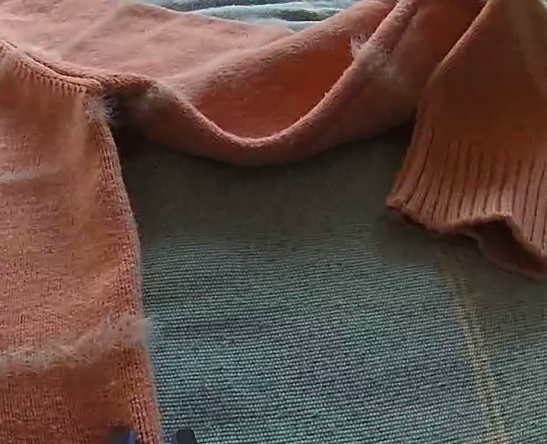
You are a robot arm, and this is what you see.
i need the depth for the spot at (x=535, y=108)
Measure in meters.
0.25 m
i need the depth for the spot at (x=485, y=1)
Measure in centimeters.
24 cm
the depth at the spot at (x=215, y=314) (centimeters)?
19 cm
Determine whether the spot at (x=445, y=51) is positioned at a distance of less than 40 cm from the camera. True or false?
true
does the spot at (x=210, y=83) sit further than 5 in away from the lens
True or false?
true
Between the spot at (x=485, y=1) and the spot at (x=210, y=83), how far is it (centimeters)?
14 cm
